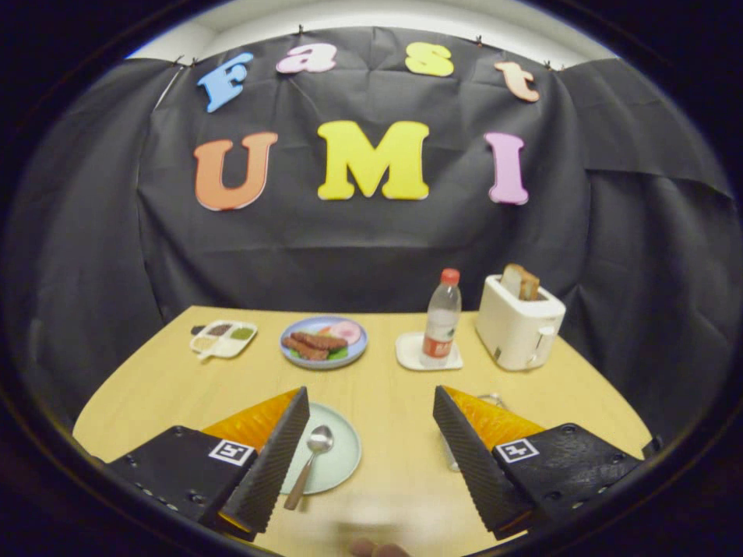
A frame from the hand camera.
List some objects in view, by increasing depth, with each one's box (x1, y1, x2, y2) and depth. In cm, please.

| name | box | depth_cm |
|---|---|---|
| metal spoon | [283, 425, 334, 509] | 29.9 |
| white toaster | [476, 275, 565, 371] | 41.6 |
| clear plastic bottle | [421, 268, 461, 366] | 42.8 |
| bread slice | [501, 263, 540, 301] | 47.9 |
| brown sausage | [291, 332, 348, 351] | 52.6 |
| white divided sauce dish | [190, 320, 257, 360] | 53.7 |
| blue oval plate | [280, 316, 368, 370] | 63.4 |
| orange letter | [194, 132, 278, 211] | 68.6 |
| yellow letter | [318, 121, 429, 200] | 68.8 |

